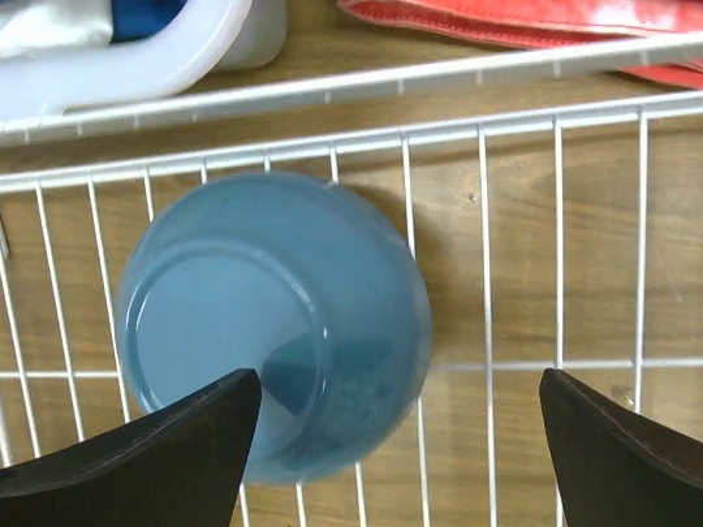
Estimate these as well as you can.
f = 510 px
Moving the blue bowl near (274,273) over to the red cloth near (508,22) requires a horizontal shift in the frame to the right.
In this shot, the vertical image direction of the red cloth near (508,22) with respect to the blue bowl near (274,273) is up.
